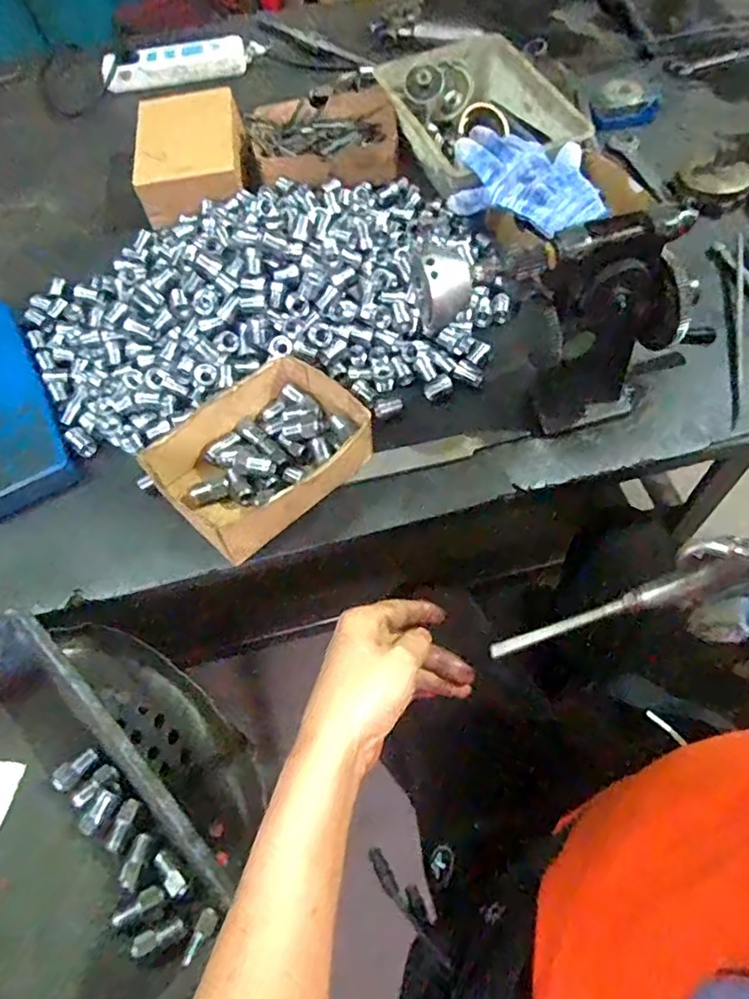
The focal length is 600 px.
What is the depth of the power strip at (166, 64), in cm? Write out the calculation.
Endpoints: (102, 78), (248, 55)
Physical size ≈ 21.7 cm
Apparent size = √((248 − 102)² + (78 − 55)²) = 148 px
Distance = focal length × physical size ÷ apparent size = 600 × 21.7 ÷ 148 = 88.0 cm
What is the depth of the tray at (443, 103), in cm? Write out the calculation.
Endpoints: (372, 70), (593, 135)
Physical size ≈ 27.4 cm
Apparent size = √((593 − 372)² + (135 − 70)²) = 230 px
Distance = focal length × physical size ÷ apparent size = 600 × 27.4 ÷ 230 = 71.5 cm
